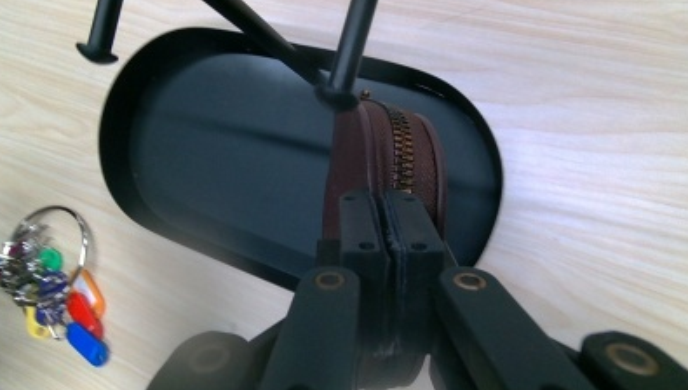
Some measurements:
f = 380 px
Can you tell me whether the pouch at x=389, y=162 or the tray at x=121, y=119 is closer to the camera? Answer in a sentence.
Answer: In this photo, of the pouch at x=389, y=162 and the tray at x=121, y=119, the one closer to the camera is the pouch.
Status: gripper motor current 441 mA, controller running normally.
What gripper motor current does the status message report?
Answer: The reported gripper motor current is 441 mA.
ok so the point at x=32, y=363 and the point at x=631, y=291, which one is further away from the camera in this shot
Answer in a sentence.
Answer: Between the point at x=631, y=291 and the point at x=32, y=363, the one that lies farther from the camera is the point at x=32, y=363.
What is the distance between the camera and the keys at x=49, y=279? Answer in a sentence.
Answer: The depth of the keys at x=49, y=279 is 32.3 cm.
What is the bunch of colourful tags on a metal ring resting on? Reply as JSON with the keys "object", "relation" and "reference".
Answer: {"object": "bunch of colourful tags on a metal ring", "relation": "on", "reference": "light wood-grain surface"}
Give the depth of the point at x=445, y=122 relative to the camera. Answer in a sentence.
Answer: From where the picture was taken, the point at x=445, y=122 is about 24.3 cm away.
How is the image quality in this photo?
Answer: The photo is fairly bright but a little soft, with low detail in the dark areas.
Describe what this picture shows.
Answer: A black gripper is at a brown zipped pouch over a dark oval tray with black rods above it, while a ring of keys and colourful tags lies to the left on a pale wood-grain surface.
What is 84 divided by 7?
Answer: It is 12.
